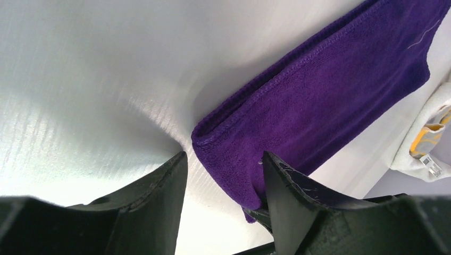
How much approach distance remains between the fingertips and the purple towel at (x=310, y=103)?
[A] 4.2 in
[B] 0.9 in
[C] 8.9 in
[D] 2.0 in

D

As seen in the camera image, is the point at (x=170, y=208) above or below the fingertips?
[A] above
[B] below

B

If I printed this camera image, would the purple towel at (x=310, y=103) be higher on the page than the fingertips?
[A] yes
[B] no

A

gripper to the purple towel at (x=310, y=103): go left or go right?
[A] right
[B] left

A

